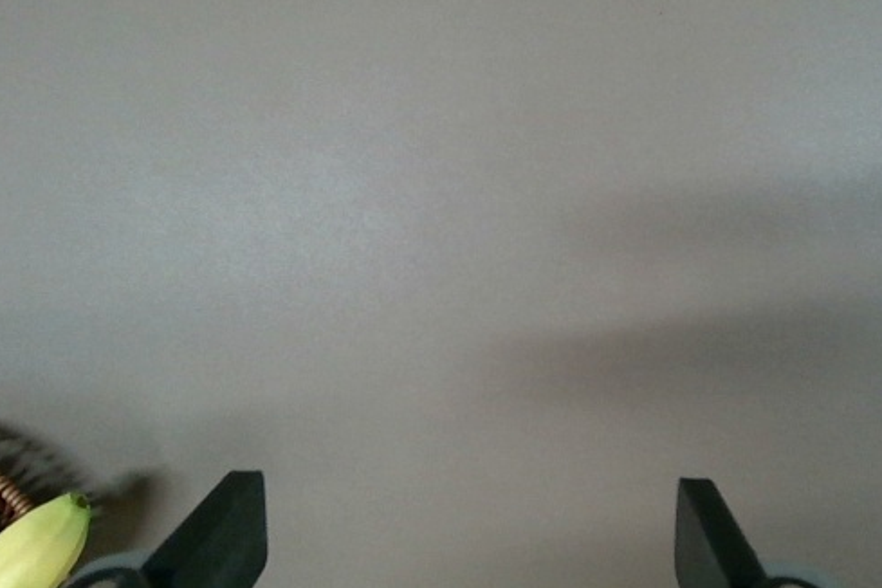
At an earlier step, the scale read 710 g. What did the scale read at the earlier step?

The scale read 710 g.

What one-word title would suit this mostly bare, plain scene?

Emptiness

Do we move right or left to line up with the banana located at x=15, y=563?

Left.

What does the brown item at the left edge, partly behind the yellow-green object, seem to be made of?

It seems to be made of woven wicker or a similar material.

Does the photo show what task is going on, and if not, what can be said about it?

Not clear; nothing is being held

